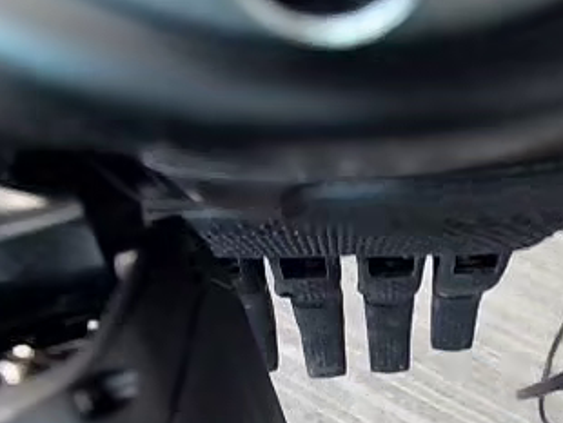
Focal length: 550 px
**Work out how far the spot at pixel (x=338, y=31) is from the camera's viewpoint.**
5.2 cm or so.

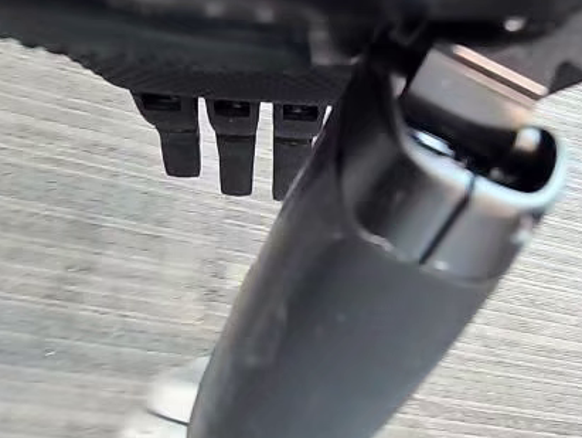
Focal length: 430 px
**Work out how far the spot at pixel (x=241, y=384) is from the camera's viewpoint.**
8.0 cm or so.

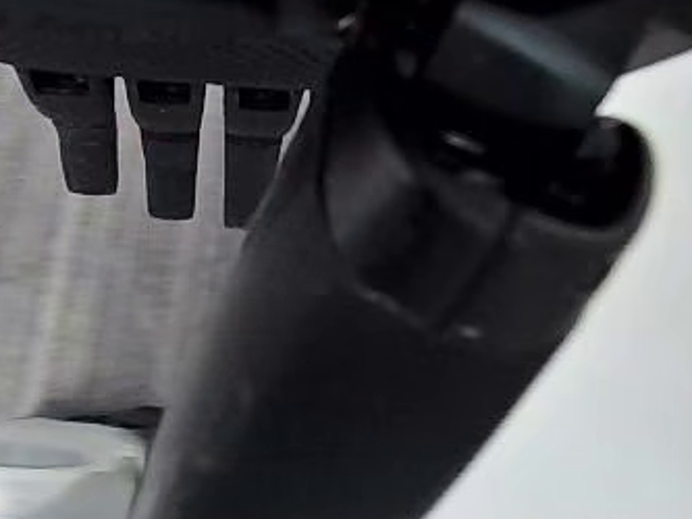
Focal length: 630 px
**Work out how far the spot at pixel (x=605, y=295) is from the camera's viewpoint.**
19.2 cm or so.

